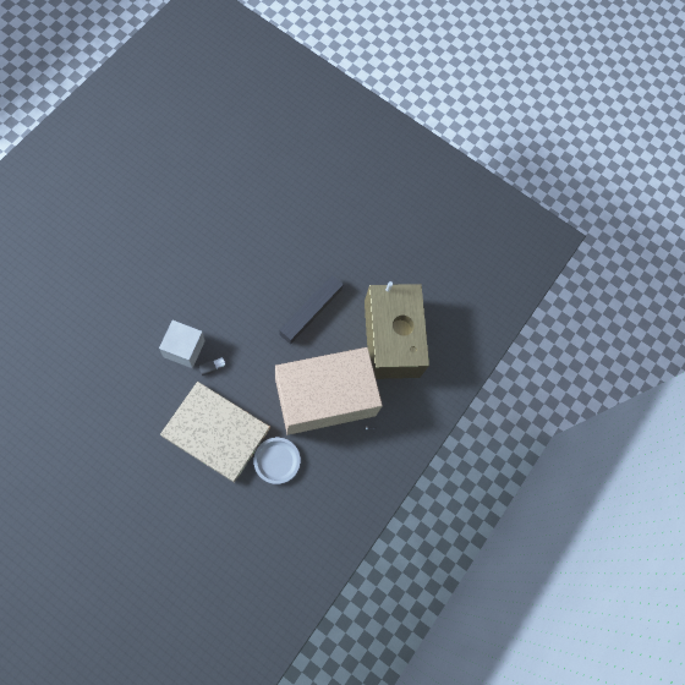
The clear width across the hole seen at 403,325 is 33 millimeters.
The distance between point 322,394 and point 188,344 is 215 millimeters.
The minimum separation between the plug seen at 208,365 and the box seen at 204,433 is 13 millimeters.
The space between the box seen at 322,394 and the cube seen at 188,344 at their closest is 124 millimeters.
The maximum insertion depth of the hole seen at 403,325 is 23 millimeters.
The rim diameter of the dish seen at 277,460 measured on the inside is 59 millimeters.
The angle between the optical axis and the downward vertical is 18°.
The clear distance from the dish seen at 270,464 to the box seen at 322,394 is 8 millimeters.
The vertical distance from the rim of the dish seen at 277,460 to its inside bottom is 8 millimeters.
